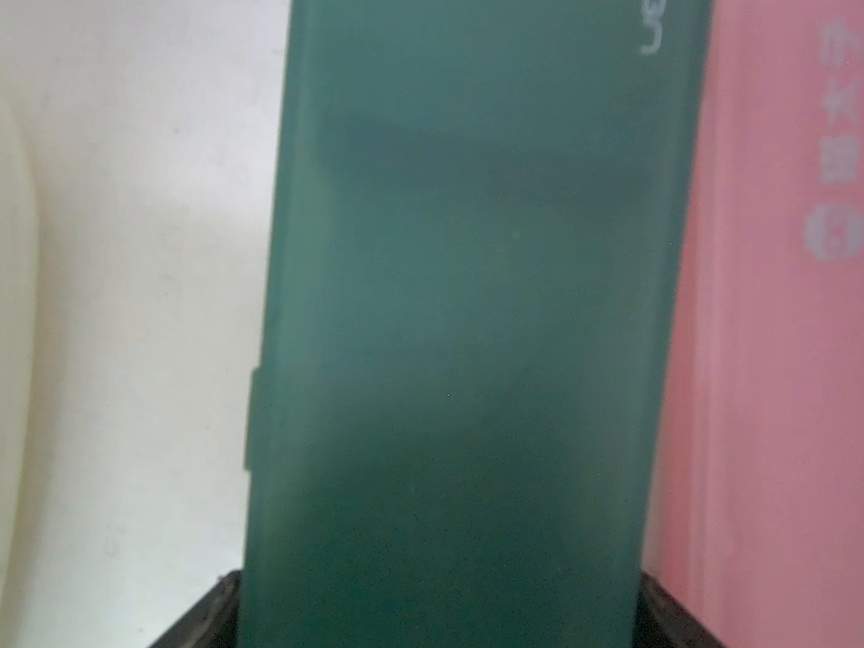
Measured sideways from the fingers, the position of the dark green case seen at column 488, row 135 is 0.7 centimeters to the right.
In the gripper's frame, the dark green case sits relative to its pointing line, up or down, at 8.8 centimeters up.
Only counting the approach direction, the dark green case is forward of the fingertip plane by 2.4 centimeters.
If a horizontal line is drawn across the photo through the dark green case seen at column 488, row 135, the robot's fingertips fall below it.
